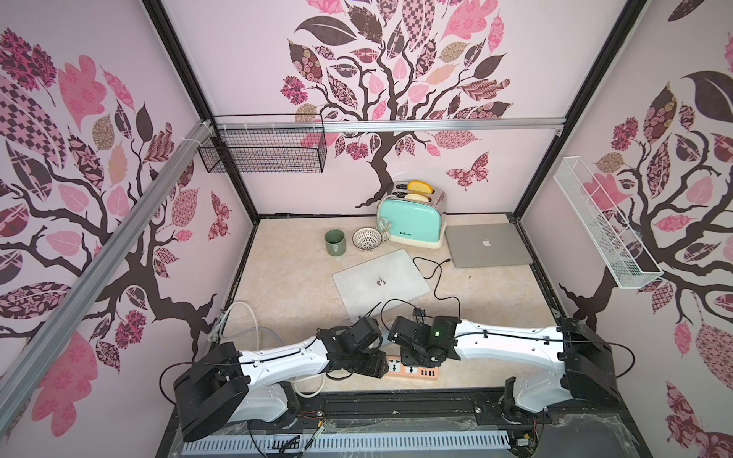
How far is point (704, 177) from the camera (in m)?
0.567
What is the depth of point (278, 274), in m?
1.050
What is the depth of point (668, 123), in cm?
63.4
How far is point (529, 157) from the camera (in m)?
1.076
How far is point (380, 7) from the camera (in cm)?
71.4
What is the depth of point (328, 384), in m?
0.793
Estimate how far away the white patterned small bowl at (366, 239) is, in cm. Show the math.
Physical size ≈ 11.6 cm
Endpoints: (352, 239), (381, 239)
Size in pixels = 381 - 352 = 29 px
Focal length ≈ 280 px
Distance from the camera = focal length * physical size / size in pixels = 280 * 11.6 / 29 = 112.0 cm
